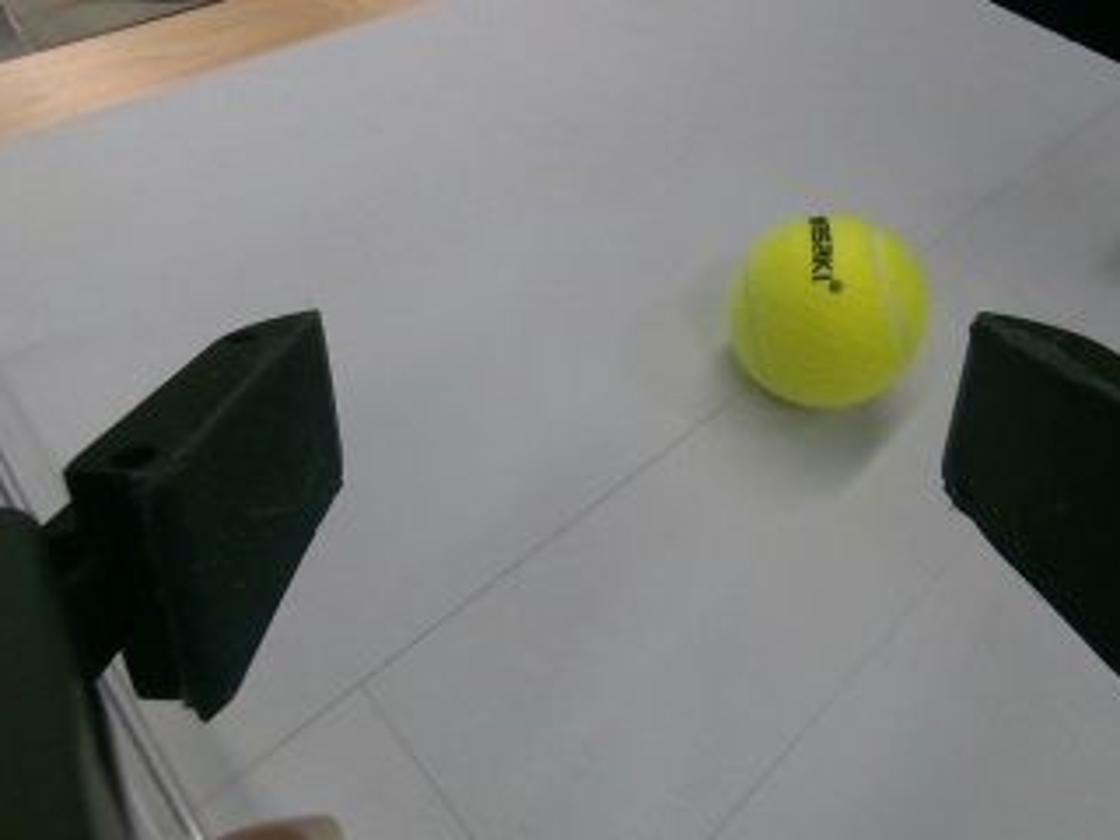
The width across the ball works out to 6.3 centimeters.
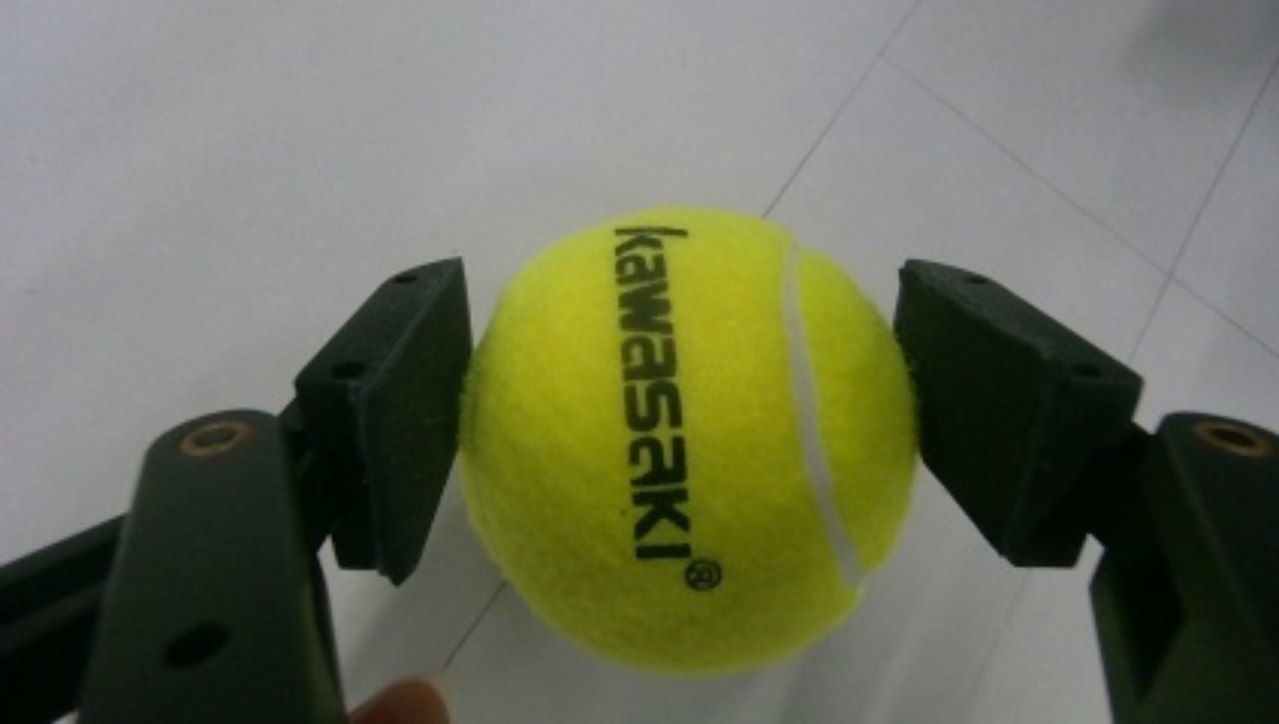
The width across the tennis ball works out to 5.3 centimeters.
